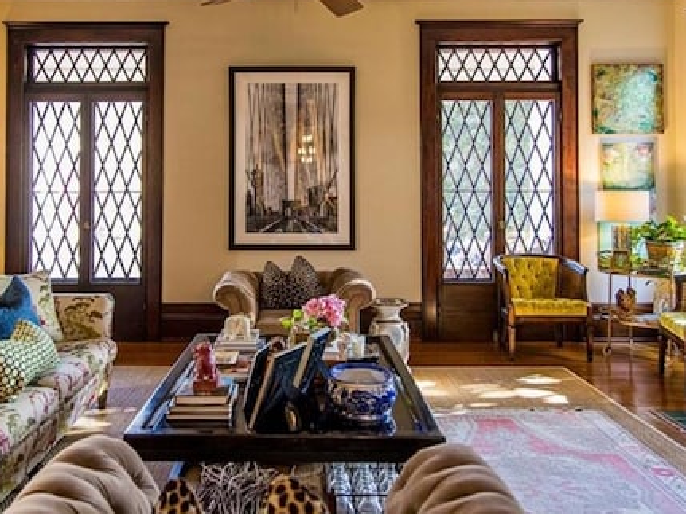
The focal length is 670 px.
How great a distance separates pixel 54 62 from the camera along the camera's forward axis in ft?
19.5

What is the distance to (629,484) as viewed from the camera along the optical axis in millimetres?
3164

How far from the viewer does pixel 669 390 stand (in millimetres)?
4760

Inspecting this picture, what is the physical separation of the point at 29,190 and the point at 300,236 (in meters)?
2.51

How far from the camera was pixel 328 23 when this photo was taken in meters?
6.01

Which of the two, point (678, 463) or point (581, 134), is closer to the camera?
point (678, 463)

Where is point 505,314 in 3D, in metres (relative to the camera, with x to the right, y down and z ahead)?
(1.37, 0.49, 5.87)

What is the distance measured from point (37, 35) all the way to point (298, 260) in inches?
123

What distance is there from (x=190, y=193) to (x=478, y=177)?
262cm

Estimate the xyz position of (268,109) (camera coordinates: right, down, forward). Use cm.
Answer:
(-67, -133, 595)

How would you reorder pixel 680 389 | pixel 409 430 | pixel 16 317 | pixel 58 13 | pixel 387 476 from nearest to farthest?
1. pixel 409 430
2. pixel 387 476
3. pixel 16 317
4. pixel 680 389
5. pixel 58 13

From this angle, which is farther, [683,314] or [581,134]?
[581,134]

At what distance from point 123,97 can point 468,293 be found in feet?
11.9

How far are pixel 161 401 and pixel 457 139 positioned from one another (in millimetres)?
4369

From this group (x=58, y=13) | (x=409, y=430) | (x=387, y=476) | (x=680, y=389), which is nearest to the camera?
(x=409, y=430)

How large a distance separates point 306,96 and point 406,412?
13.2 feet

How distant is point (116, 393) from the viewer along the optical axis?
436 centimetres

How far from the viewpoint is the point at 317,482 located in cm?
242

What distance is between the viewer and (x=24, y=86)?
19.1 ft

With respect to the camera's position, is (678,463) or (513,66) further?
(513,66)

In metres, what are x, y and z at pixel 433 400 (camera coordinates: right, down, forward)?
(0.57, 0.92, 4.39)

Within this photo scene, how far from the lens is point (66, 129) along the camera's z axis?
5914 mm

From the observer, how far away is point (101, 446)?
1.36m
